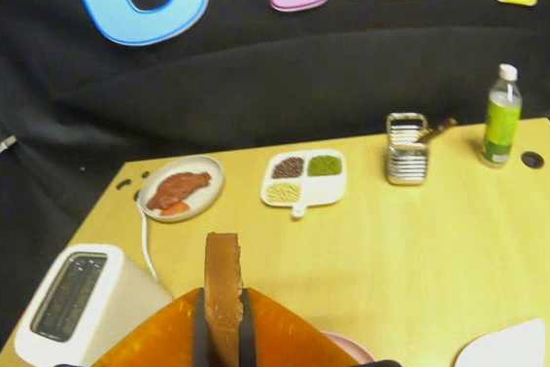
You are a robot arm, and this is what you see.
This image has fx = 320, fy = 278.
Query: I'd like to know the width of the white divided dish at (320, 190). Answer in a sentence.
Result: It's about 15.6 centimeters across.
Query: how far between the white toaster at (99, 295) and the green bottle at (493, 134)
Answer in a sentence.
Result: They're about 65.4 centimeters apart.
